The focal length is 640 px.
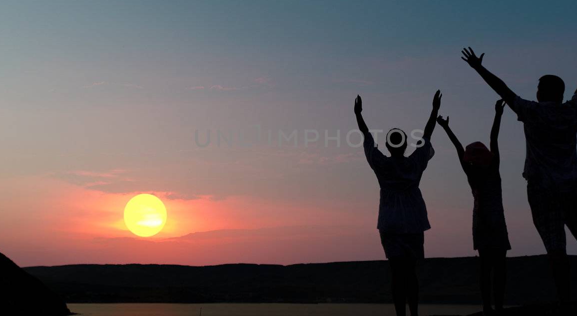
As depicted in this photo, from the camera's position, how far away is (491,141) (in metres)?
7.80

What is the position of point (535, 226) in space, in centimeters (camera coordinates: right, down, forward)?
(251, 69, 643)

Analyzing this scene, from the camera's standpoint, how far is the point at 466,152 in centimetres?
781

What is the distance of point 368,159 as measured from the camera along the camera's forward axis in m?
7.51

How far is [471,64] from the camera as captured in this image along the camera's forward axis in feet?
21.1

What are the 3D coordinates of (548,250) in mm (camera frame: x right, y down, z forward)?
(2599, 929, 6343)

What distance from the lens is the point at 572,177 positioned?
6.14 meters

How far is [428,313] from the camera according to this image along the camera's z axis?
2942 inches

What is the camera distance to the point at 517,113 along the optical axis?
6293 mm

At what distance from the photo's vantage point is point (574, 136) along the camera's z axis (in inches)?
248

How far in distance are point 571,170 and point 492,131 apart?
168 cm

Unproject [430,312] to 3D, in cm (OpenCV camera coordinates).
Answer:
(1663, 1817, 7514)

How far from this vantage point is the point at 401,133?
7.54 m
